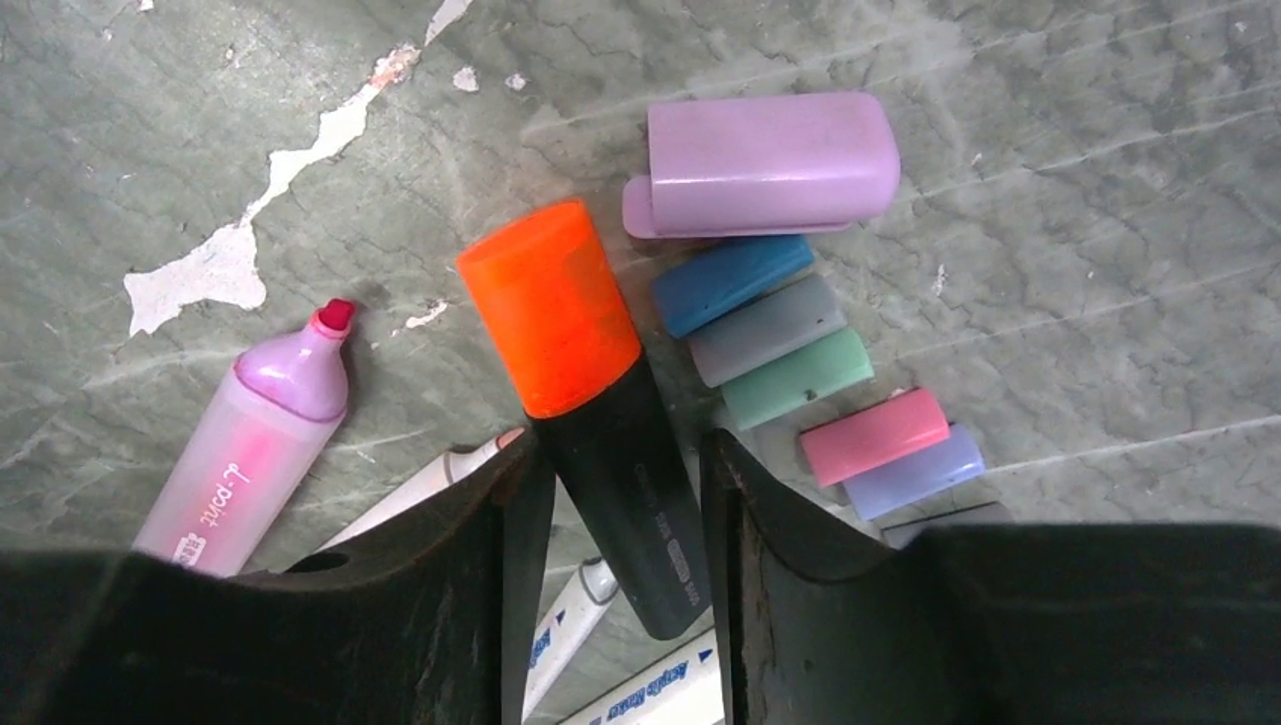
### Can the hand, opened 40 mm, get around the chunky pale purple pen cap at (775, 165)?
Yes.

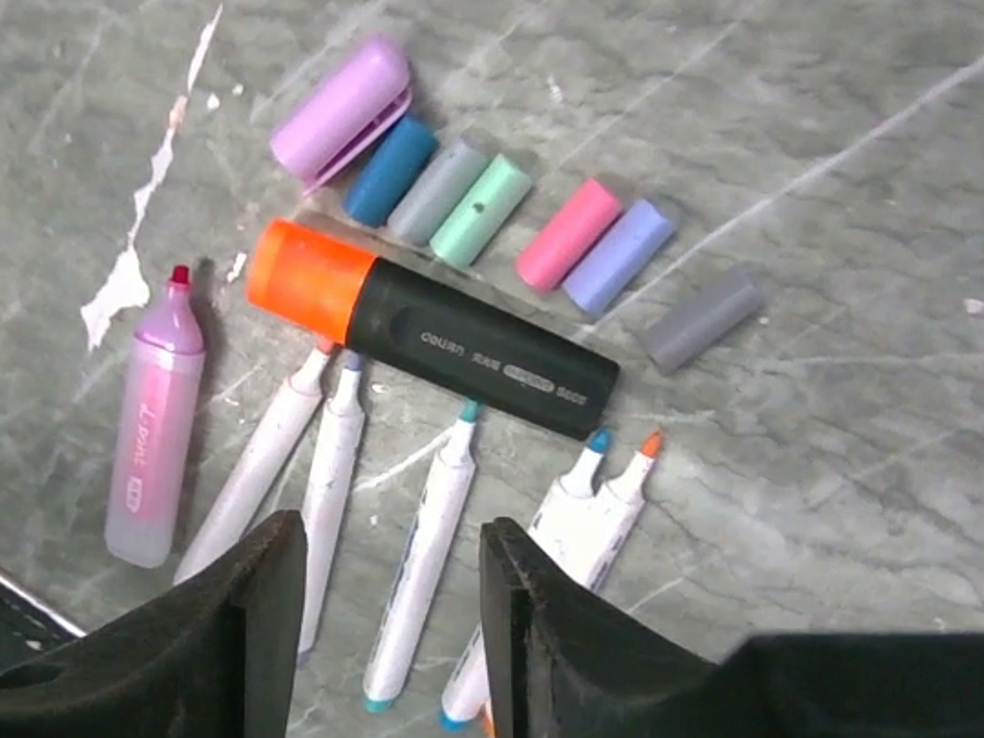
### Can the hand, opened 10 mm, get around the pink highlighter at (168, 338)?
No.

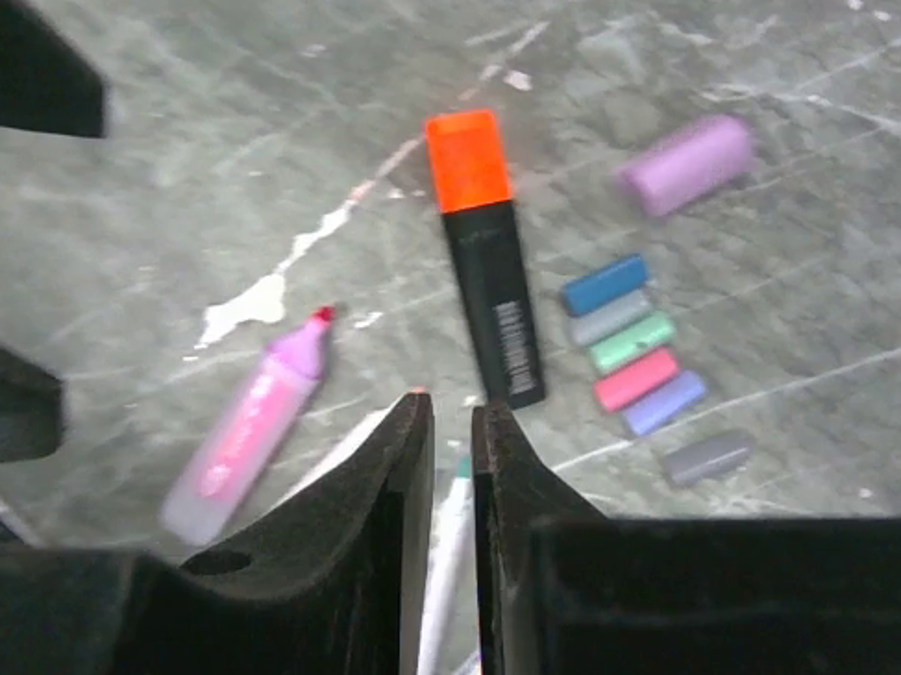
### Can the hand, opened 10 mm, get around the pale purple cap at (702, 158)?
No.

